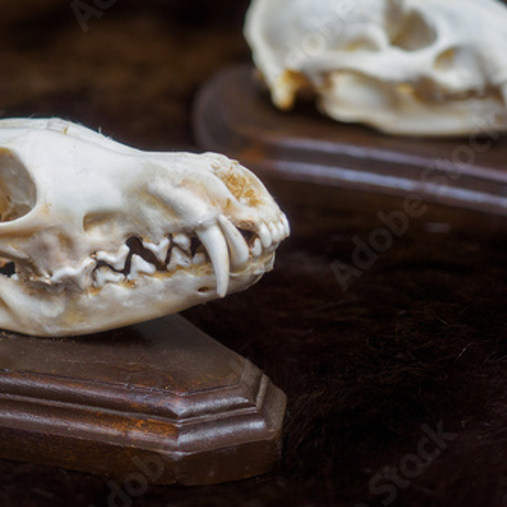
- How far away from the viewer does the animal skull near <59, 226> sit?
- Approximately 459 mm.
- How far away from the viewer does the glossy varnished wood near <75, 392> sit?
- Approximately 457 mm.
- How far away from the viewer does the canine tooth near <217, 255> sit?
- Approximately 448 mm.
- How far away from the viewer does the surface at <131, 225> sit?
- Approximately 462 mm.
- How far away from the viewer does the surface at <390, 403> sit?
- Approximately 464 mm.
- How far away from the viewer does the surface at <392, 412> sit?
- Approximately 461 mm.
